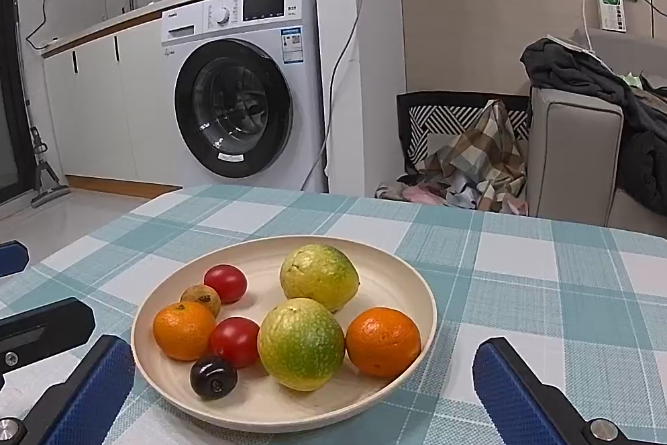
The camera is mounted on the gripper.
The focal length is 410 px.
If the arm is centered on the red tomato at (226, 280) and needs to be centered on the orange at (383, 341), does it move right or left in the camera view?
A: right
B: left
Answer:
A
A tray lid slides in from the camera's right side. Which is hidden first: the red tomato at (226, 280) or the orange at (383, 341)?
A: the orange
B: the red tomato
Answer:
A
